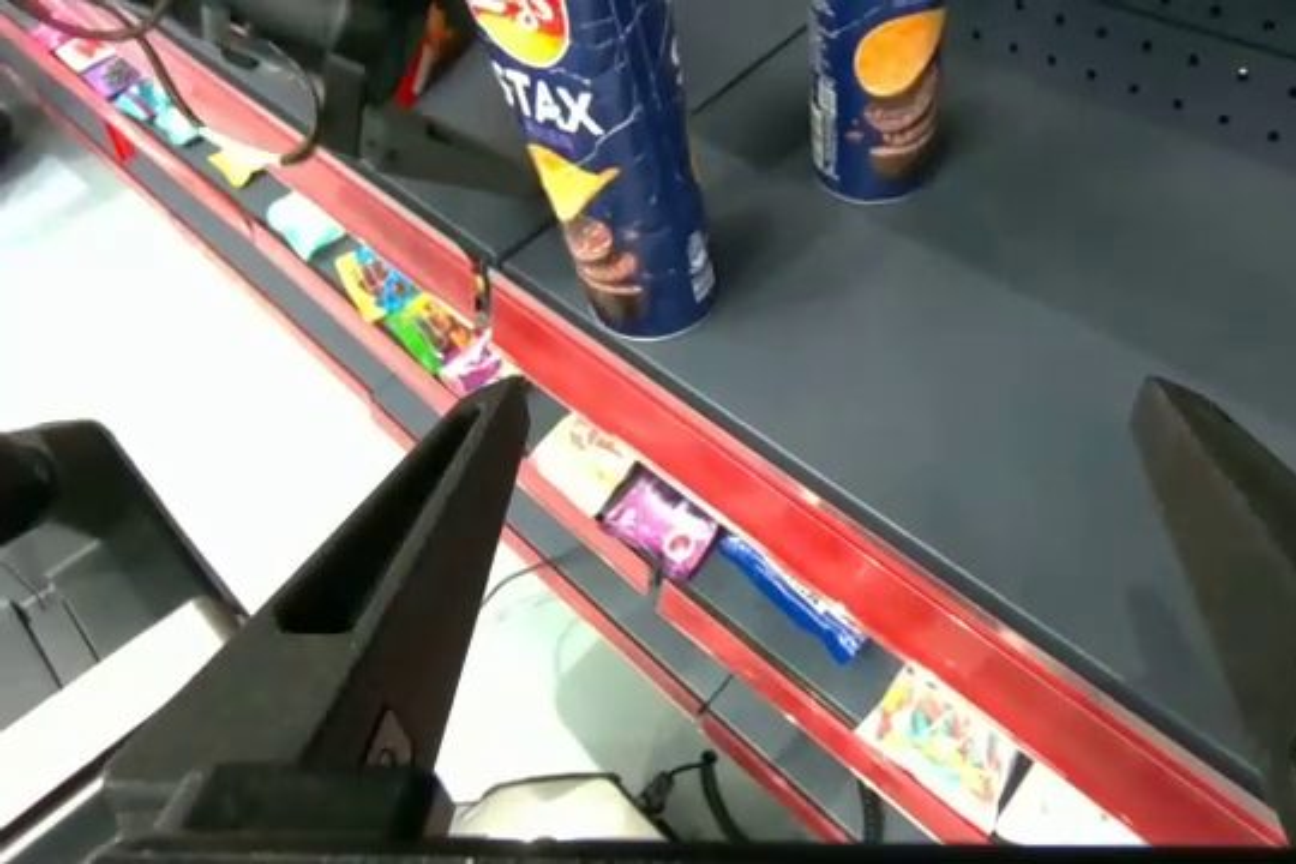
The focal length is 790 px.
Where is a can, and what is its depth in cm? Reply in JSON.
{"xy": [584, 51], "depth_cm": 24.2}
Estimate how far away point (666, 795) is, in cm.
110.8
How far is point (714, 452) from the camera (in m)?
0.347
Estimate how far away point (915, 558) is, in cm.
30.1
